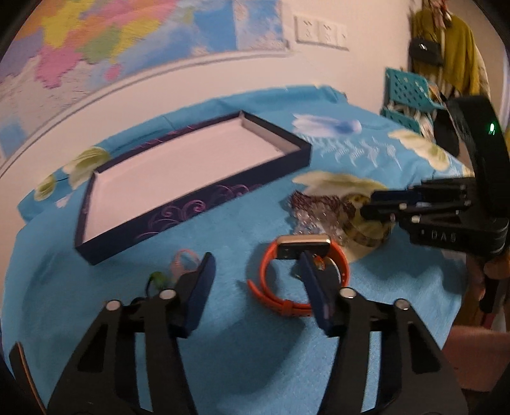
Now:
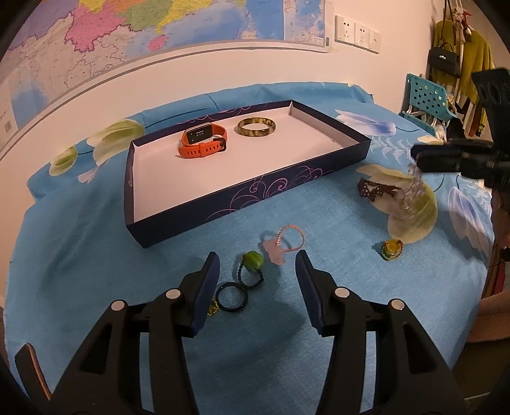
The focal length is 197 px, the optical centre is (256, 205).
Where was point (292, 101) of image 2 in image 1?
[241, 112]
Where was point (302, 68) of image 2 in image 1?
[262, 76]
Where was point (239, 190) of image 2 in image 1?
[153, 216]
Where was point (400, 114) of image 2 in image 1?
[381, 110]
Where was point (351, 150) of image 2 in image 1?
[286, 160]
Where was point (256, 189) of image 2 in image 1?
[170, 213]
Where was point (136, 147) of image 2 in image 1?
[98, 175]
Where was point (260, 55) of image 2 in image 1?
[214, 69]
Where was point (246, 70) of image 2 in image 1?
[201, 85]
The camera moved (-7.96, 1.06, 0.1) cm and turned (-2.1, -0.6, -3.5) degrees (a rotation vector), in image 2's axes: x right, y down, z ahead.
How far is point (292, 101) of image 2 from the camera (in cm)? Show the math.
Same point in image 1: (241, 112)
Lens distortion: too large to triangulate
Estimated depth: about 33.5 cm
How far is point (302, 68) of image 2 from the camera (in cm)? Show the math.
Same point in image 1: (262, 76)
Lens distortion: too large to triangulate
Estimated depth: about 40.1 cm
